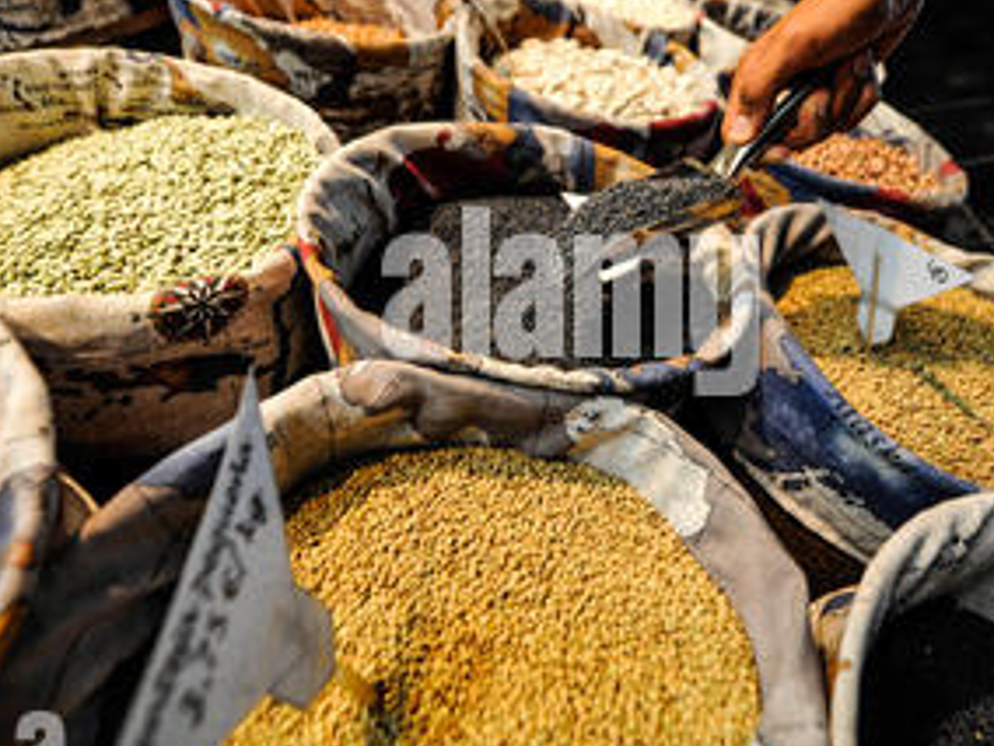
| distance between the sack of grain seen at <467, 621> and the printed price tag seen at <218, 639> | 20.1 centimetres |
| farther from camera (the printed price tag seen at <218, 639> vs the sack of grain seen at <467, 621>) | the sack of grain |
